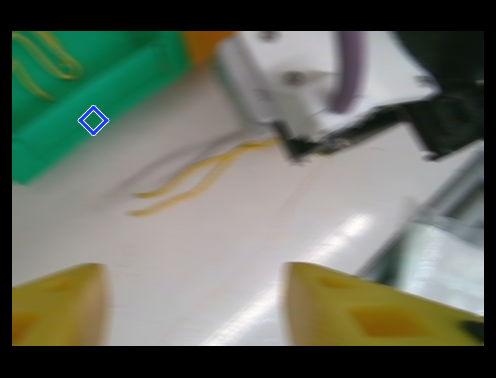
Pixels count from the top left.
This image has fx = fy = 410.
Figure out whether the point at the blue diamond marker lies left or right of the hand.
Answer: I'd say left.
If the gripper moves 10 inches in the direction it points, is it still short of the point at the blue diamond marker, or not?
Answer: no
